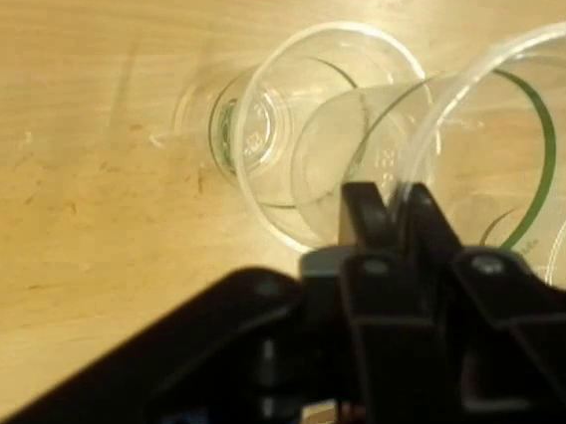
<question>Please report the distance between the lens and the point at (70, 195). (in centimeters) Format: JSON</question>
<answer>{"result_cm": 35}</answer>
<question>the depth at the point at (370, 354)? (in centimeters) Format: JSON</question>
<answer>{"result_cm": 10}</answer>
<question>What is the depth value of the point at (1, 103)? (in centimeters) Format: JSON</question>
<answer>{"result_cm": 33}</answer>
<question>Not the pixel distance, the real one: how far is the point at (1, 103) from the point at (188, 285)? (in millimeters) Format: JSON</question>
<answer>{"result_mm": 133}</answer>
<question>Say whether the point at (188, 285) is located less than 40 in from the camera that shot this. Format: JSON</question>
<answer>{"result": true}</answer>
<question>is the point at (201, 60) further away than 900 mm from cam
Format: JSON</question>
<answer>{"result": false}</answer>
